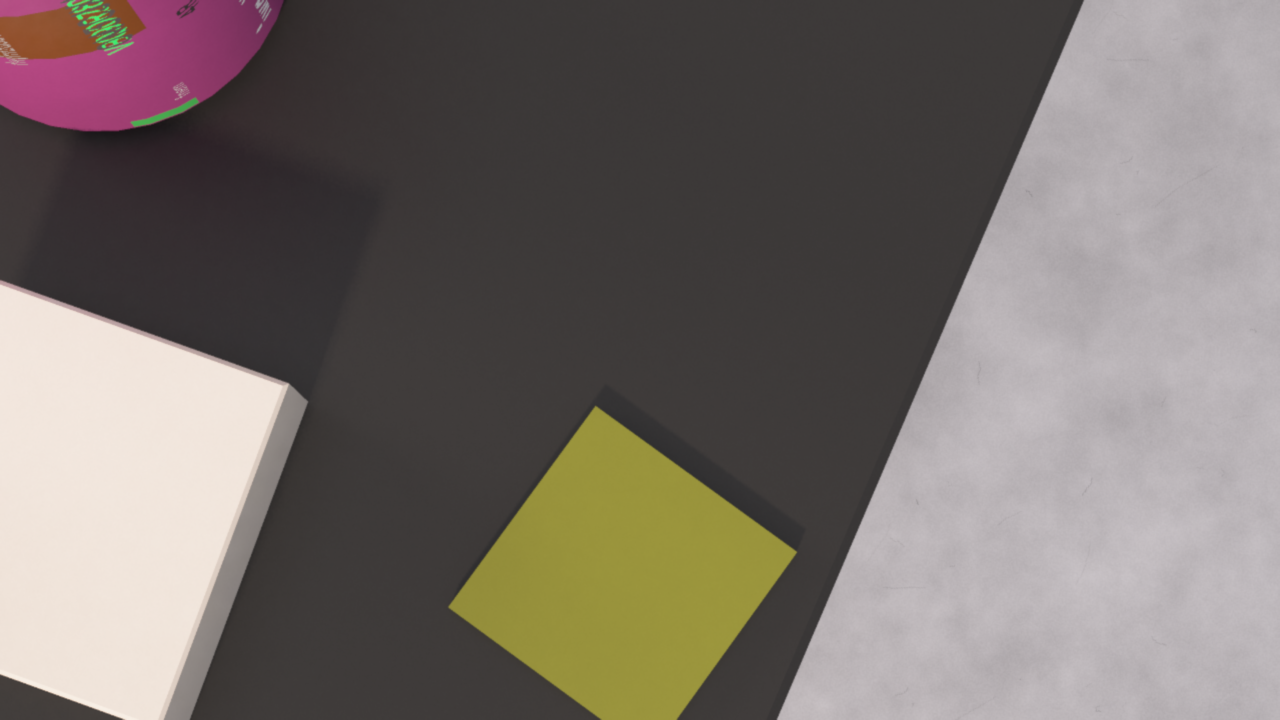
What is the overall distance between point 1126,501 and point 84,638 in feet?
3.291

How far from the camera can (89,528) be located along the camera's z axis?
544mm

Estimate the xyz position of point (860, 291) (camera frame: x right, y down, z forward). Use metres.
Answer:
(0.042, -0.013, 0.584)

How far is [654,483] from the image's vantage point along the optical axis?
576 mm

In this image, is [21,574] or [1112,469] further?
[1112,469]

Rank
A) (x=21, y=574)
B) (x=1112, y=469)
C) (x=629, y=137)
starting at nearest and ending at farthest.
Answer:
1. (x=21, y=574)
2. (x=629, y=137)
3. (x=1112, y=469)

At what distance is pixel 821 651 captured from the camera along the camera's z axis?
147.8 centimetres

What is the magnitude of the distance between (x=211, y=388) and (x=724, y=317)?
0.330ft

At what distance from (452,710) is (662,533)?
52mm

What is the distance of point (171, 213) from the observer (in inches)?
23.03

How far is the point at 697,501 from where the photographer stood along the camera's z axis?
22.65 inches

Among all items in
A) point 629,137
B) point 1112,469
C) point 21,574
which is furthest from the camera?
point 1112,469

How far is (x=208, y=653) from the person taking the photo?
567 millimetres

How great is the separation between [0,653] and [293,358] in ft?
0.267

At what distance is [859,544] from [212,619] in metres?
0.946

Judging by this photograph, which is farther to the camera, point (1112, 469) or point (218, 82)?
point (1112, 469)

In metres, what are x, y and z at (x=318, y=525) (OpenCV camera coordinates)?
(-0.061, 0.031, 0.578)

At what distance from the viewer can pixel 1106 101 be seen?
59.41 inches

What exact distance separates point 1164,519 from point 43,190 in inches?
38.56

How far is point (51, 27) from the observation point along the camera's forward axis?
1.623 ft

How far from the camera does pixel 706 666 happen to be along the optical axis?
57.2 cm

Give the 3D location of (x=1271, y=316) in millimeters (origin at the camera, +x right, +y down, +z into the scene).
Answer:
(309, -21, 1497)
